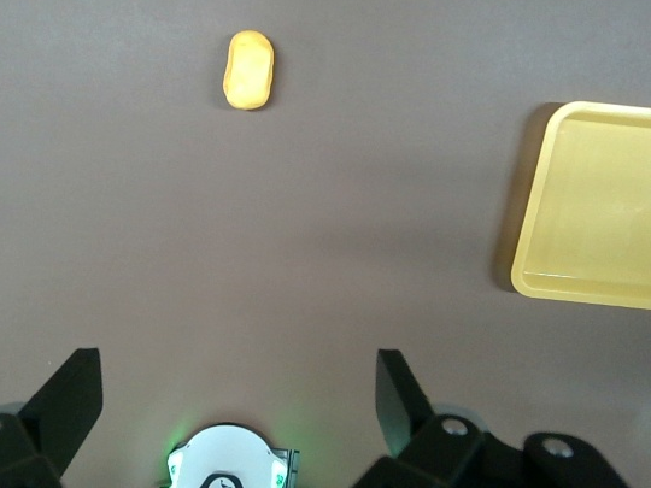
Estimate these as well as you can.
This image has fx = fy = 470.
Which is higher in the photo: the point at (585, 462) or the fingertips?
The fingertips are higher in the photo.
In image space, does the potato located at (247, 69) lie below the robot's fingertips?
No.
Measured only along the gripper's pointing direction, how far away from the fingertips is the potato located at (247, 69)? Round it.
0.40 metres in the pointing direction.
